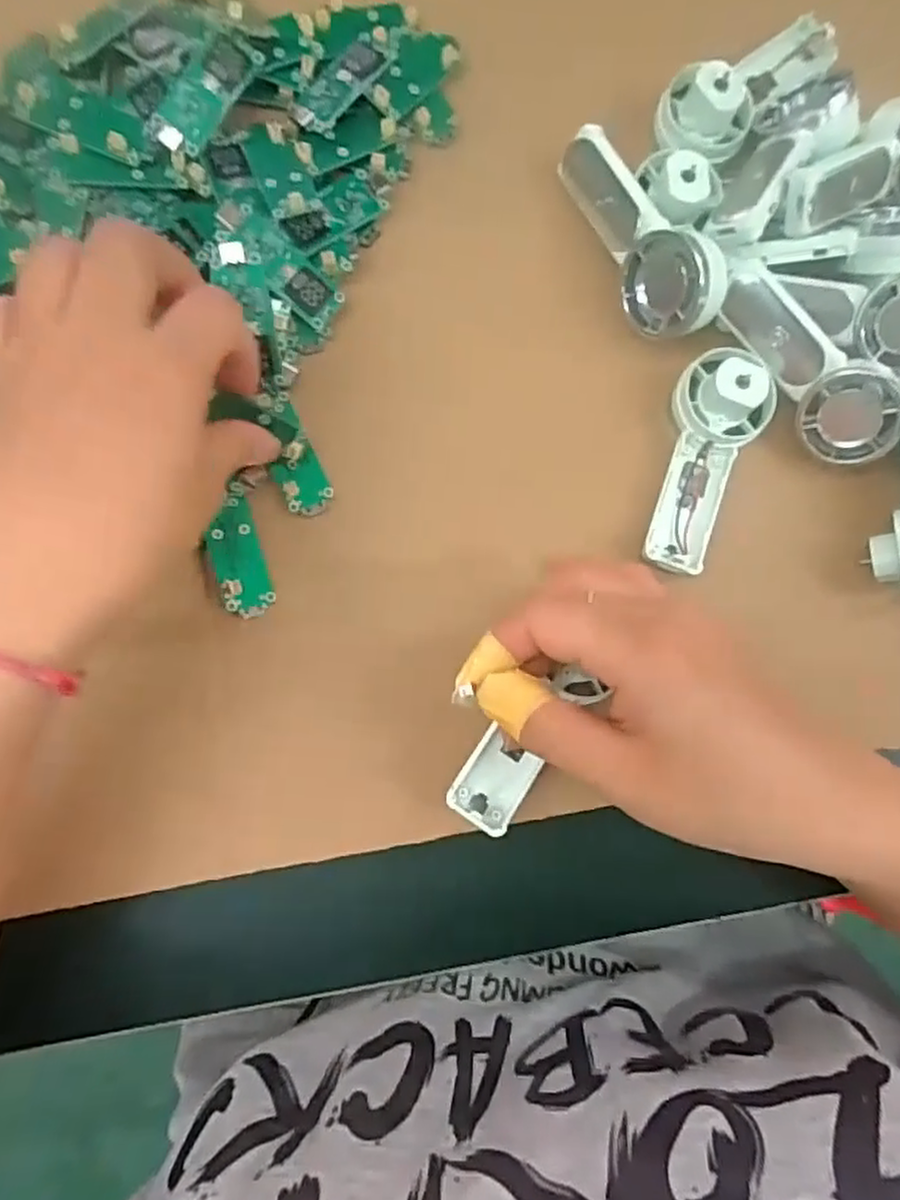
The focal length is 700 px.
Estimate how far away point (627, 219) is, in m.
0.268
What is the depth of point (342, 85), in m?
0.286
